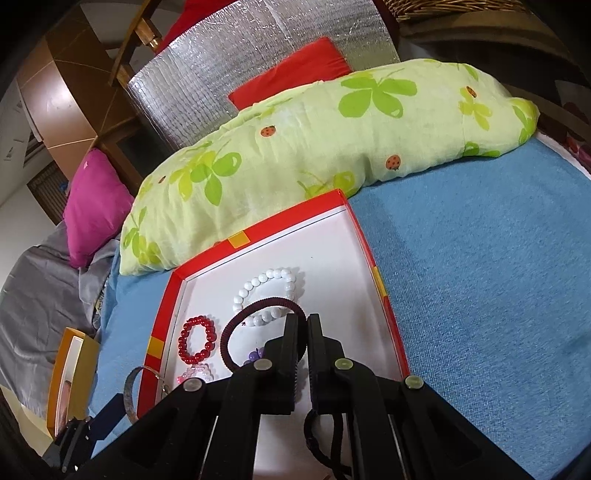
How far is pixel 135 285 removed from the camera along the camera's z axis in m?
0.445

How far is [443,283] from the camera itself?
0.150m

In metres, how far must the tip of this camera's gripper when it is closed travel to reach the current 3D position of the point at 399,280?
0.093

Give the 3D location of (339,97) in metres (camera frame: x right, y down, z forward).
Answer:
(0.045, -0.185, 0.207)

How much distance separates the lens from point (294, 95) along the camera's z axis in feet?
1.473

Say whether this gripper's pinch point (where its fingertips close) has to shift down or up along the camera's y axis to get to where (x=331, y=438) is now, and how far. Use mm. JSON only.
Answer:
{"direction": "down", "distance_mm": 78}

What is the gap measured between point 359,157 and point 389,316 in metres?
0.165

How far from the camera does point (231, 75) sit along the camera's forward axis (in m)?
0.588

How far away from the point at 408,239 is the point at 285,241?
0.133 meters

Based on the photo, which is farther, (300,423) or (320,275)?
(320,275)

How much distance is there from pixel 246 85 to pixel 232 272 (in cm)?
71.4

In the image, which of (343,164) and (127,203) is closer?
(343,164)

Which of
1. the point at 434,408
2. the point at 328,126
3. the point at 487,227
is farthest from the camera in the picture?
the point at 328,126

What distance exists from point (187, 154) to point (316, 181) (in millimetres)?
295

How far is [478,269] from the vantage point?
140mm

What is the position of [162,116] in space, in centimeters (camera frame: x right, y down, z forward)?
(-56.1, -59.1, 66.6)

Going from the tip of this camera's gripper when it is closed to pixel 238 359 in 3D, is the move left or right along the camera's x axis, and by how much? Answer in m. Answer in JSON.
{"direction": "left", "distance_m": 0.056}

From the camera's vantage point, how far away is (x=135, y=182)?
0.669 m

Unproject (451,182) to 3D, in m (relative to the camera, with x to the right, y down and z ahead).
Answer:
(0.174, -0.088, 0.206)

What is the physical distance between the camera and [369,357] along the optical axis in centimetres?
13.9

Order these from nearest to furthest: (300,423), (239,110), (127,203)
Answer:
(300,423), (127,203), (239,110)

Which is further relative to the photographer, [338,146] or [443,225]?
[338,146]

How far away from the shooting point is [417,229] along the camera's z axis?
0.192 metres

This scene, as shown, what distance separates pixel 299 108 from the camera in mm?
226

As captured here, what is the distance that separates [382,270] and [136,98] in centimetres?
108.2

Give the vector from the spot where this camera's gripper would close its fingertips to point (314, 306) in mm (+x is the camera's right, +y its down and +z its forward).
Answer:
(11, 2, 57)

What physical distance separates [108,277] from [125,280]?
5.25 inches
